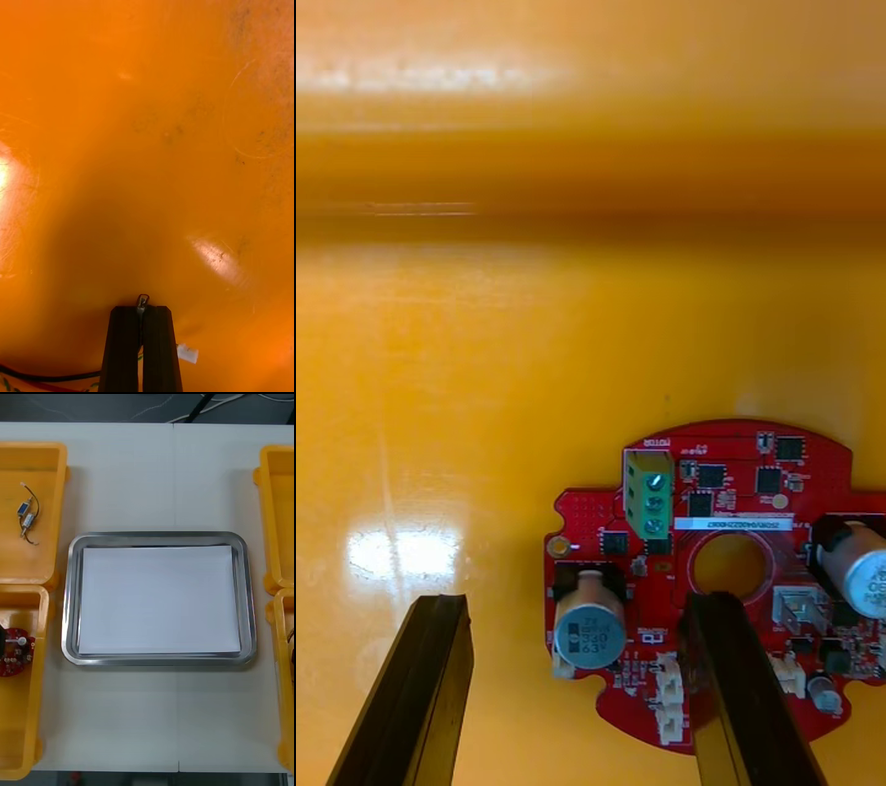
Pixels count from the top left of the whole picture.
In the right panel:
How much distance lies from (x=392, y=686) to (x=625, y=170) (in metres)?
0.105

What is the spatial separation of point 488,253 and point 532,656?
4.38 inches

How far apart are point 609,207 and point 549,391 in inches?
1.69

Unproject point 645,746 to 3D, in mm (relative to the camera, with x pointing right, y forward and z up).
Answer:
(20, 146, -113)

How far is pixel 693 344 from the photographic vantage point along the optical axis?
109 mm

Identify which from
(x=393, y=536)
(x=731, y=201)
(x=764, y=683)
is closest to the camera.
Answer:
(x=764, y=683)

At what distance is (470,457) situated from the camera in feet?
0.390

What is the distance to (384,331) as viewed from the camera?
111 mm

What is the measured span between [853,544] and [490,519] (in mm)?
85

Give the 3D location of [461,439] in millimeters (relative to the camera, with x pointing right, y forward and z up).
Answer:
(-29, 118, -14)

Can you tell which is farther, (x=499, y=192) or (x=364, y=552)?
(x=364, y=552)

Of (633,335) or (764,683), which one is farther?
(633,335)

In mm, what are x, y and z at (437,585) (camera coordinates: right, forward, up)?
(-39, 131, -56)

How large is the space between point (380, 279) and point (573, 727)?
0.460ft

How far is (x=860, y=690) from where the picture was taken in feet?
0.431

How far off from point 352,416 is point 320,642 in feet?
0.245

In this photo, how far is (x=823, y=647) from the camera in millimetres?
119

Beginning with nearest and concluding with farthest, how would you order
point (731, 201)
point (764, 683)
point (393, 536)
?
1. point (764, 683)
2. point (731, 201)
3. point (393, 536)

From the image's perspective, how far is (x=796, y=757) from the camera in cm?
6.6

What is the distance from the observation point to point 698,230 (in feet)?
0.333

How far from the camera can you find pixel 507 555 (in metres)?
0.127

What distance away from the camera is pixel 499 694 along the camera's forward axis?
0.142 m

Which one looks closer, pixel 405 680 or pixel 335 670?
pixel 405 680
